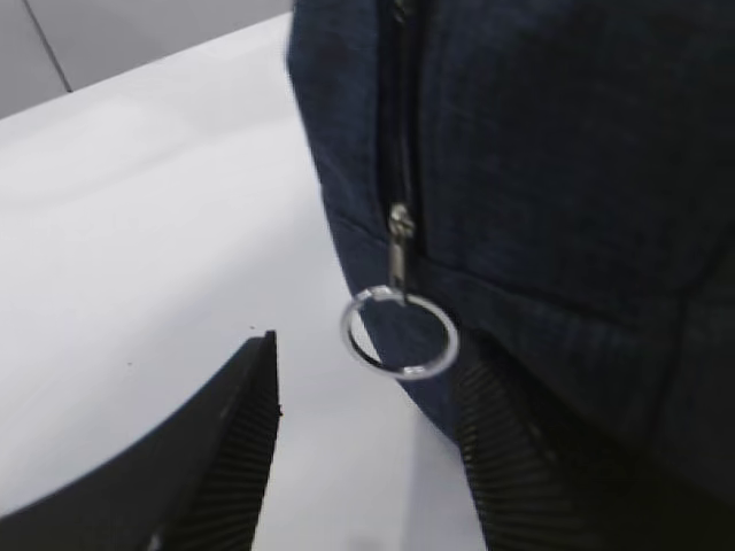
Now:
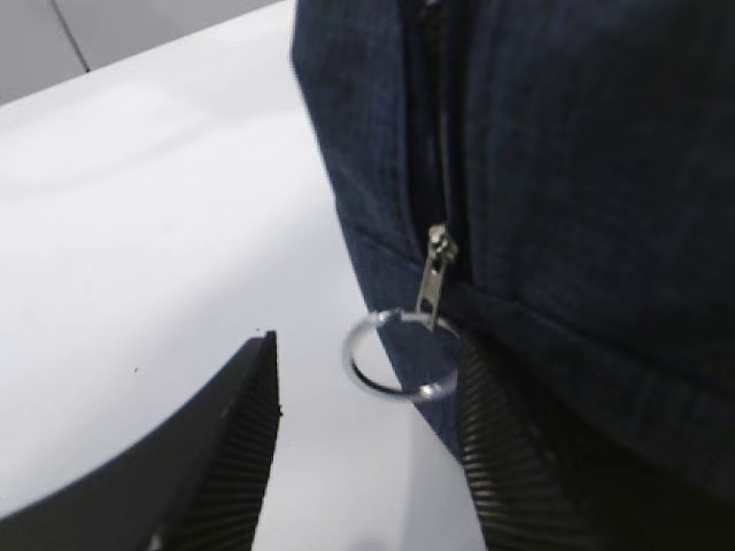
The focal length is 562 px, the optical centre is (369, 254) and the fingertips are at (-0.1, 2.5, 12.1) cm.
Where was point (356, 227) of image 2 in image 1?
[336, 210]
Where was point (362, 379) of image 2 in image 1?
[360, 354]
